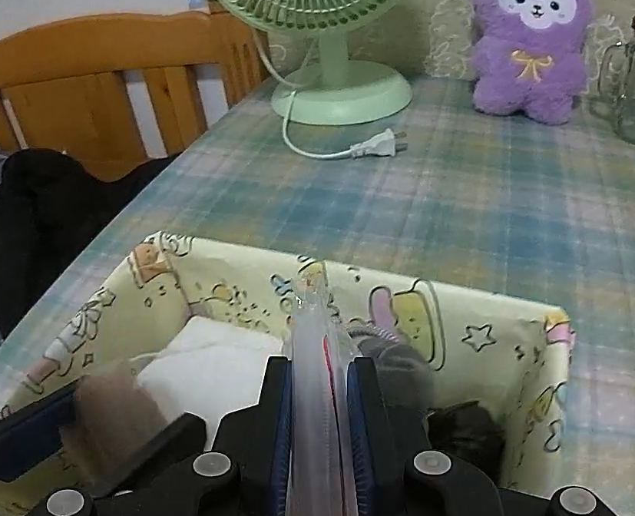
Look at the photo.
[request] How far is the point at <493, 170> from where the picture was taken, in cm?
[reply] 41.8
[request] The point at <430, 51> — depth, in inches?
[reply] 23.0
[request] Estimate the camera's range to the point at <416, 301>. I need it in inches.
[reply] 7.3
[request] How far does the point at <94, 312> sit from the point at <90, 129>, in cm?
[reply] 81.1
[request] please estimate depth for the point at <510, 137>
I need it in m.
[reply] 0.464
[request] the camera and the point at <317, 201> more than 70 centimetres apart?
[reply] No.
